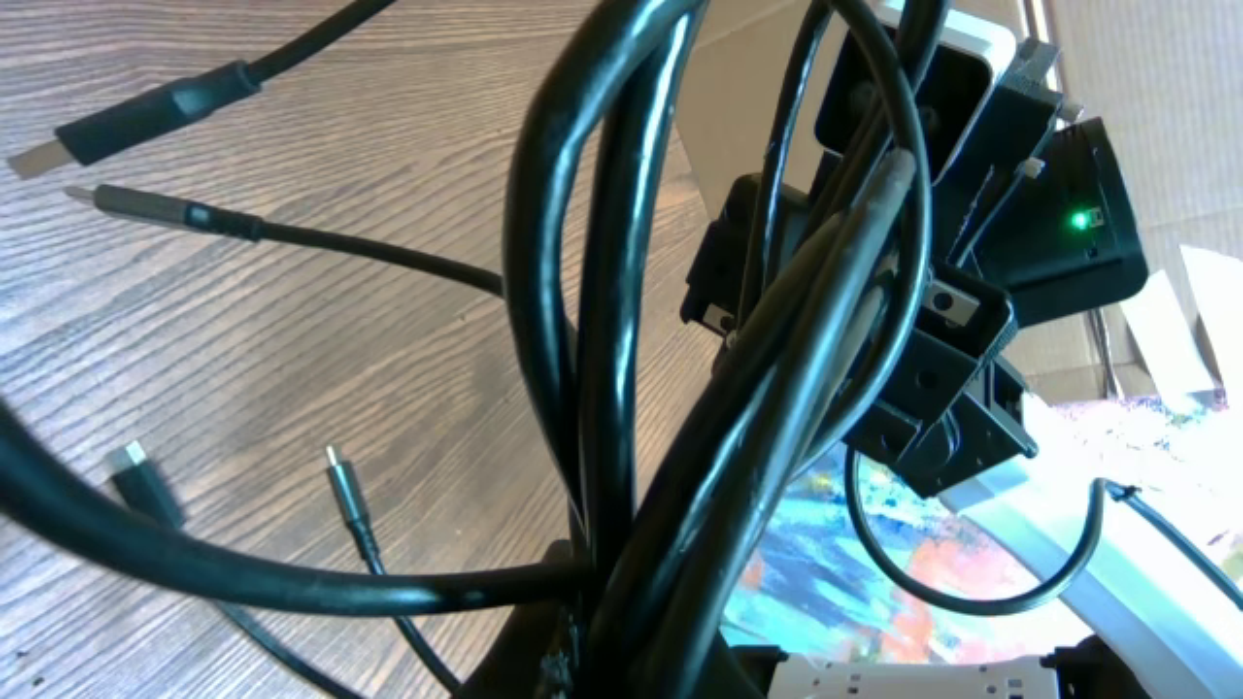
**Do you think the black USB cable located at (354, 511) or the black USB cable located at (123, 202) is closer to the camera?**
The black USB cable located at (123, 202).

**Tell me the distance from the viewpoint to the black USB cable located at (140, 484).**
32 centimetres.

